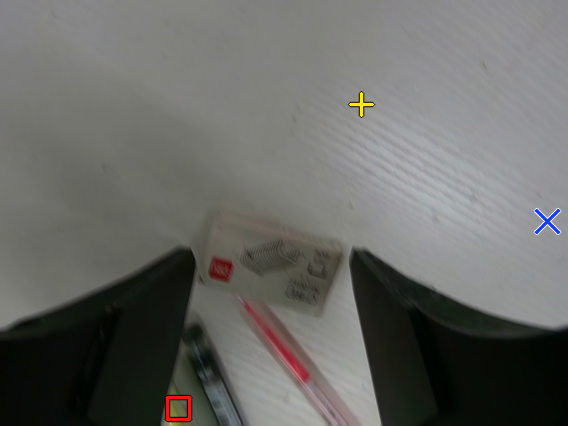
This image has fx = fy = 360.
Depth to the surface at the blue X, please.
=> 16.3 cm
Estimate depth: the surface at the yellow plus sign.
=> 15.1 cm
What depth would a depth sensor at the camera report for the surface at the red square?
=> 16.0 cm
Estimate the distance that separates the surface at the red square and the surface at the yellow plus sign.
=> 15.8 cm
